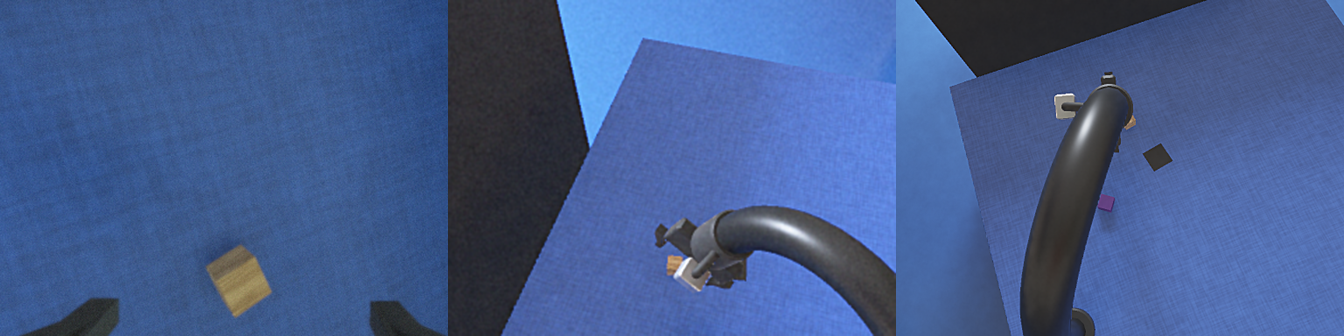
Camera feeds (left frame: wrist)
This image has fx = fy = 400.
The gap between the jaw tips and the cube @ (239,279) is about 10.7 cm.
